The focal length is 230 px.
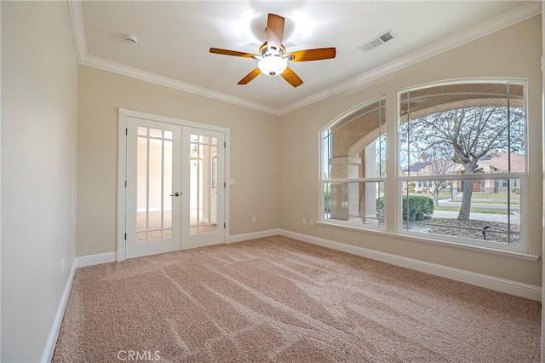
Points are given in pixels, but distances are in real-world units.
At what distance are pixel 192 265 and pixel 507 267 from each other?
3.56 metres

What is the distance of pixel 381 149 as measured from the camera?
3508 mm

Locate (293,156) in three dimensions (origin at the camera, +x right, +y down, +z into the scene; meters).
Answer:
(0.44, -0.53, 4.90)

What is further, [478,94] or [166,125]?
[166,125]

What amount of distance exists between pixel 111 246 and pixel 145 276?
929mm

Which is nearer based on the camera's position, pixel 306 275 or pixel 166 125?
pixel 306 275

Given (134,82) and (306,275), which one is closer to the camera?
(306,275)

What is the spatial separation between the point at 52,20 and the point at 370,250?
409 centimetres

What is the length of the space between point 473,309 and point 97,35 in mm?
4716

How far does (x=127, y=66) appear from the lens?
3.34 metres

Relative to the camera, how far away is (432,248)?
9.46ft

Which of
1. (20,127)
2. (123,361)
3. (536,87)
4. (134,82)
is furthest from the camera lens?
(134,82)

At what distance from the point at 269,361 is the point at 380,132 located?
3228 mm

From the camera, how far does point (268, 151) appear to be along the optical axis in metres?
5.07

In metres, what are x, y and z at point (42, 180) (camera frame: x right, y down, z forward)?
(-1.35, -0.01, 1.37)

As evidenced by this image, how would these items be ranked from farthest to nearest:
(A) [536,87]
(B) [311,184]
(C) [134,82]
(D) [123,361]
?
(B) [311,184] > (C) [134,82] > (A) [536,87] > (D) [123,361]

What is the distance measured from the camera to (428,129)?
3.05 meters

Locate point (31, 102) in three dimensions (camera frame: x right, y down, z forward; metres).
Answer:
(-1.20, -0.39, 1.16)

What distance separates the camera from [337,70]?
3451 millimetres

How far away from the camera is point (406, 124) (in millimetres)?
3236

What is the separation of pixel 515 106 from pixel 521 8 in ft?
2.98

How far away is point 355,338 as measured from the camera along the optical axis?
1.69 m

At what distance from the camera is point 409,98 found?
10.6 ft
